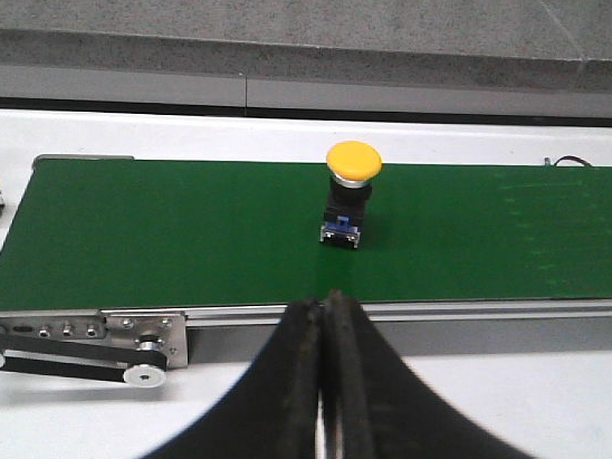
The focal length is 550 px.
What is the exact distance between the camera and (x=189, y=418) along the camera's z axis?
387mm

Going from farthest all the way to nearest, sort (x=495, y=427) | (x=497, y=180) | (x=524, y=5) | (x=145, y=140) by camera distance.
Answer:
(x=524, y=5) → (x=145, y=140) → (x=497, y=180) → (x=495, y=427)

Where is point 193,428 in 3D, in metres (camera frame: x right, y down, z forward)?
(-0.014, 0.025, 0.070)

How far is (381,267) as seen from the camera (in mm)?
402

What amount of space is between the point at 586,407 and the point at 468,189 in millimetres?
190

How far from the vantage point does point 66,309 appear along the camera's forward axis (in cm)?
35.5

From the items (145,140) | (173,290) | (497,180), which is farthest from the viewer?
(145,140)

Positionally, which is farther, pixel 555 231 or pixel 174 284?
pixel 555 231

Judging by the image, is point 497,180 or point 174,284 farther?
point 497,180

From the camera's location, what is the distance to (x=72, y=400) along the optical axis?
389mm

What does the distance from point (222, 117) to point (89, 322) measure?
330mm

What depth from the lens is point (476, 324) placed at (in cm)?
45.9

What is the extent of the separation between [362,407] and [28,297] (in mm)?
341

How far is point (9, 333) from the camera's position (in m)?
0.354

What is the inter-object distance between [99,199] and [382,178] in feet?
0.753

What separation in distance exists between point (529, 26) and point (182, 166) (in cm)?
45.5

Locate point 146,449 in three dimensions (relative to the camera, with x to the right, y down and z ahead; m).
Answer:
(-0.104, 0.144, 0.371)

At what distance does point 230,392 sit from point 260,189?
0.374m

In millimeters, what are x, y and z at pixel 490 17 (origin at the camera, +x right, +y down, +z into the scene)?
(223, -256, 652)

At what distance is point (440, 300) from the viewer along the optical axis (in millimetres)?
387

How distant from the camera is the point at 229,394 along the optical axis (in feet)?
0.260

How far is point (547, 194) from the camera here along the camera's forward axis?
471mm

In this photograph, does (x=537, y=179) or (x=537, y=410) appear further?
(x=537, y=179)
